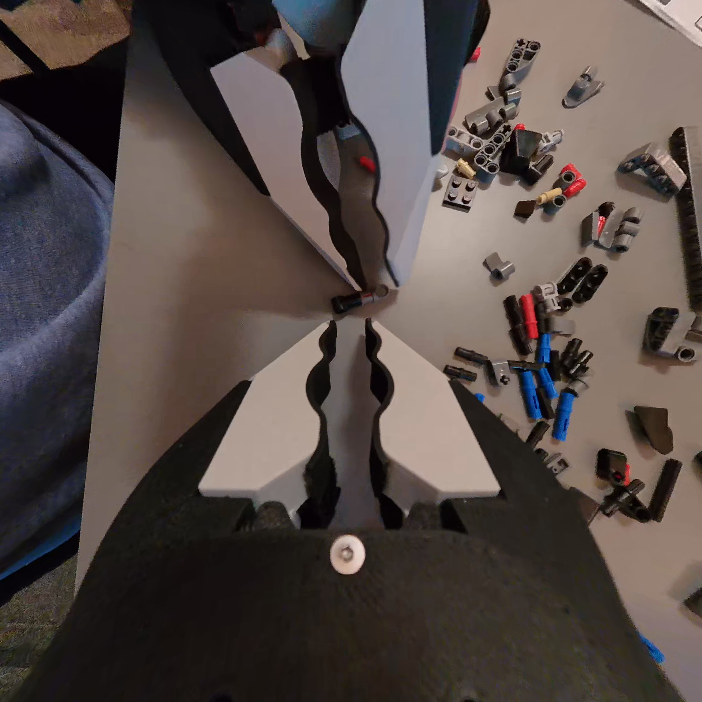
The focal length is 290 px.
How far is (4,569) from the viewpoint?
179mm

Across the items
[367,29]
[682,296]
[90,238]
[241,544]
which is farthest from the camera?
[90,238]

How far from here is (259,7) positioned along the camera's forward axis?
0.084 meters

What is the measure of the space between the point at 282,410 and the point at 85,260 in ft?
0.602

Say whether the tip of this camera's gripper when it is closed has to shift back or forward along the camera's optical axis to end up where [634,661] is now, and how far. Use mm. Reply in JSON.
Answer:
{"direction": "back", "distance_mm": 111}

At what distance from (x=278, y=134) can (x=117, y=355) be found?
0.148 metres

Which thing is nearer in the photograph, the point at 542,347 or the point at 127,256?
the point at 542,347

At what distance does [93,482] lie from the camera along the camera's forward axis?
16.0 cm

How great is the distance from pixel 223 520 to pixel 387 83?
0.403ft

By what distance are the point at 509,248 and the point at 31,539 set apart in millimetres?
323

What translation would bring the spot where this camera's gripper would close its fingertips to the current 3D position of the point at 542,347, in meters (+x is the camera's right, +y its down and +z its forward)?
(0.099, 0.013, 0.001)

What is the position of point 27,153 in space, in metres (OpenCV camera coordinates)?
(-0.180, -0.110, 0.164)

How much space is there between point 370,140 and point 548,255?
4.79 inches

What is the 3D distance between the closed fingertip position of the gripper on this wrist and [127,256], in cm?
14.2

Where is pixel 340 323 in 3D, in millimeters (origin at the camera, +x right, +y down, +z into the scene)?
(-6, -16, 165)

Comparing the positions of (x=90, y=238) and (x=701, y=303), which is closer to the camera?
(x=701, y=303)

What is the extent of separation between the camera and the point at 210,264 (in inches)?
6.80

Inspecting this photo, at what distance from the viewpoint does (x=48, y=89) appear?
10.60 inches

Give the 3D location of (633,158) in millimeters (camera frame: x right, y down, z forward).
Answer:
(151, -103, 158)

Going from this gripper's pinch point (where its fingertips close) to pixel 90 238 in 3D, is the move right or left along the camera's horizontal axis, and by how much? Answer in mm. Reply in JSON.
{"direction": "left", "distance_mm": 163}

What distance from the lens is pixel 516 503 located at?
2.41 inches

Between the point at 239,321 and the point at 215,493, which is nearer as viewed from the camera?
the point at 215,493

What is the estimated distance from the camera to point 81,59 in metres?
1.111

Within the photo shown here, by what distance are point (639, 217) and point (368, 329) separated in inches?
6.38

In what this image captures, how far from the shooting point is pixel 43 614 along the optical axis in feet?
2.804

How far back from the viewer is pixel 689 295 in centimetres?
15.7

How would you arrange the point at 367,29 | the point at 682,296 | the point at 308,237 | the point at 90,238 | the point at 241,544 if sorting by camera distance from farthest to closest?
the point at 90,238 → the point at 682,296 → the point at 308,237 → the point at 367,29 → the point at 241,544
